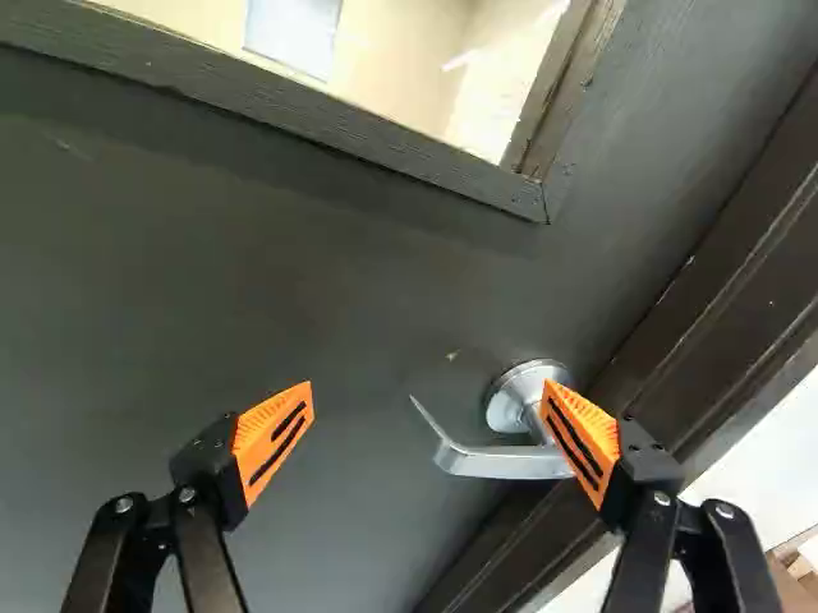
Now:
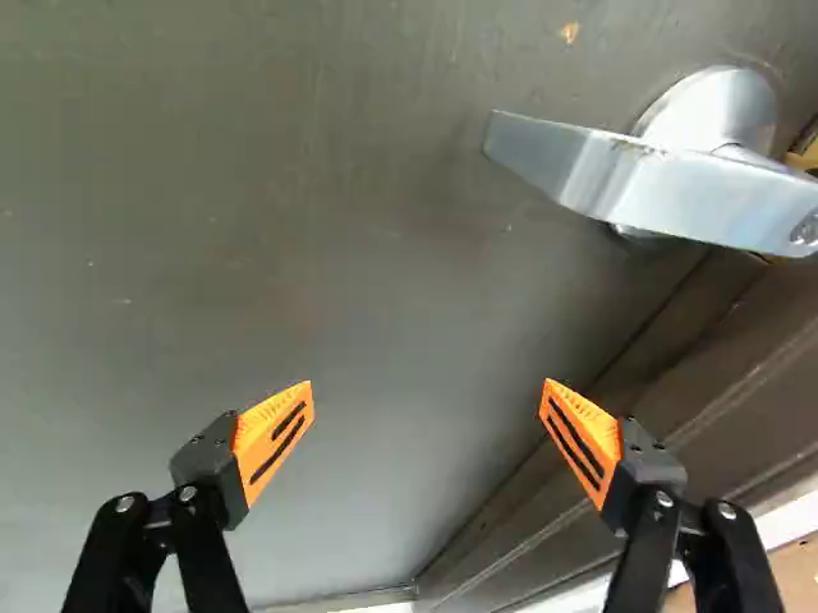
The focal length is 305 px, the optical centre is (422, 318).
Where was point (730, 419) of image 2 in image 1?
[551, 512]
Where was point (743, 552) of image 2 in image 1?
on the gripper
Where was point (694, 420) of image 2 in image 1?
[535, 512]
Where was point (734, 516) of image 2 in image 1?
on the gripper
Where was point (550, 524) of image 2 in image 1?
[463, 590]
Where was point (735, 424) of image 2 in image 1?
[553, 516]
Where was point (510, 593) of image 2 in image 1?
out of view
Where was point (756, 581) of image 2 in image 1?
on the gripper
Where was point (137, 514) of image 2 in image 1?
on the gripper
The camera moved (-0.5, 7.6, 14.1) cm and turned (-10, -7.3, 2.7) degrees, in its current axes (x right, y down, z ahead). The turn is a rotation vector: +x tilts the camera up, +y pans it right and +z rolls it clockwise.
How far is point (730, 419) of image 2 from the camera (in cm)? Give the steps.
In image 1: (551, 512)
Lens distortion: small
With the camera's turn undone = (551, 512) rotated by (10, 7.3, -2.7) degrees = (593, 447)
Shift in x = 593 - 730 = -137 px
Pixels from centre = 593 - 422 = 171 px
Depth = (focal length · move right - pixels from centre · move ahead) / shift = (305 · (-0.5) - 171 · 14.1) / (-137) = (-152.5 - 2411.1) / (-137) = -2563.6 / (-137) = 18.7 cm
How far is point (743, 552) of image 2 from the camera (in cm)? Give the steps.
In image 1: it moves with the camera, so can't triangulate
Depth by eye ≈ 8.6 cm
